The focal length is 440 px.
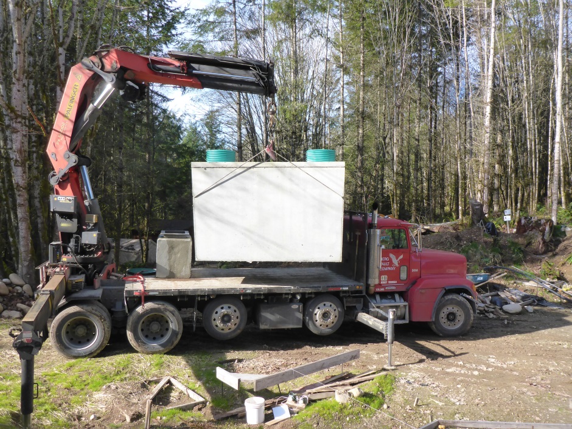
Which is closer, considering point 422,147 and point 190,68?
point 190,68

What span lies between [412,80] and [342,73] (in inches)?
305

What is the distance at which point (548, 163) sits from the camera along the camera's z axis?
25.6m

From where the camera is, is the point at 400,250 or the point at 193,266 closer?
the point at 400,250

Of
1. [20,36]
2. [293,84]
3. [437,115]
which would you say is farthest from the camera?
[437,115]

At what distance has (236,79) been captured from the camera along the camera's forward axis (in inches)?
341

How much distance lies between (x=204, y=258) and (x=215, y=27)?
1478cm

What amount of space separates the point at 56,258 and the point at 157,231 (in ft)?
47.1

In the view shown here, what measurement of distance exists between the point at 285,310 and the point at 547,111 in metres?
27.1

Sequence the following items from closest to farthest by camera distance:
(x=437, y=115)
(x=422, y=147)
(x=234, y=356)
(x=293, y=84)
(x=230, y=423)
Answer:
(x=230, y=423) → (x=234, y=356) → (x=293, y=84) → (x=437, y=115) → (x=422, y=147)

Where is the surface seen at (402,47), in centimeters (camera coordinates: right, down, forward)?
(594, -850, 2258)

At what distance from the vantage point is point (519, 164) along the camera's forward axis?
24.7 metres

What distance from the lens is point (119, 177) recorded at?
58.2 ft

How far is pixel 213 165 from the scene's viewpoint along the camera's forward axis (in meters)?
8.33

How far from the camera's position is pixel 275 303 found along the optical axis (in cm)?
869

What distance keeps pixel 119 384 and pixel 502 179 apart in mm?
23157

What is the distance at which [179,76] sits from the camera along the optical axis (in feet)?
28.1

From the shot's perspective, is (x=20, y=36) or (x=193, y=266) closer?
(x=20, y=36)

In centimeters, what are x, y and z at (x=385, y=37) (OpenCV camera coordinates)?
(518, -922, 2306)

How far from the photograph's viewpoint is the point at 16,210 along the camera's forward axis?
12.4m

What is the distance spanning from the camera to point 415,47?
85.5ft

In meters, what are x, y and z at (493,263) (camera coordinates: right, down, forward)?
(7.27, 1.71, 15.53)

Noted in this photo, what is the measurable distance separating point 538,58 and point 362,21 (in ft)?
43.9
